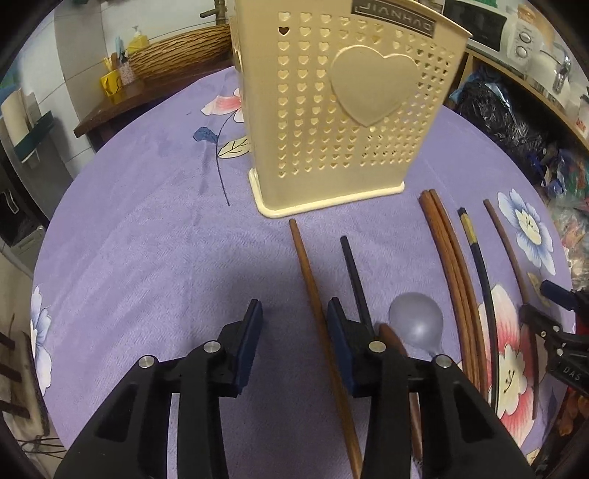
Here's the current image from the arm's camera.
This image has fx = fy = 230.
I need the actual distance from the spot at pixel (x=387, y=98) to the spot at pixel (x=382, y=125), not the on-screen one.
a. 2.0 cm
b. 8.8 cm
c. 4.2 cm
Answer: a.
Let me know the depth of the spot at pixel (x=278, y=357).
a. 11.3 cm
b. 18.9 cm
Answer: a.
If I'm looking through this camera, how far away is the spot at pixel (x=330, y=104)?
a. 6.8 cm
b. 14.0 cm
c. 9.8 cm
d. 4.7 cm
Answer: c.
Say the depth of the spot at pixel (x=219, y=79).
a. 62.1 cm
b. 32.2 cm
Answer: b.
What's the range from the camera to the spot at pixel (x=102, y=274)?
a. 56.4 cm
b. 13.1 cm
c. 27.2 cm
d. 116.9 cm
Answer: b.
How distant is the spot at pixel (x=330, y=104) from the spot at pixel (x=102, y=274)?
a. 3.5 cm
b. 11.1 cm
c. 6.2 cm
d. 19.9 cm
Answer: d.
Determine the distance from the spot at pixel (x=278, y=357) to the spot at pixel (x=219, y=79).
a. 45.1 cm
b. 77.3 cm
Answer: a.
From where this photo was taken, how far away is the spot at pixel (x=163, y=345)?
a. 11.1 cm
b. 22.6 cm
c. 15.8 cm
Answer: a.
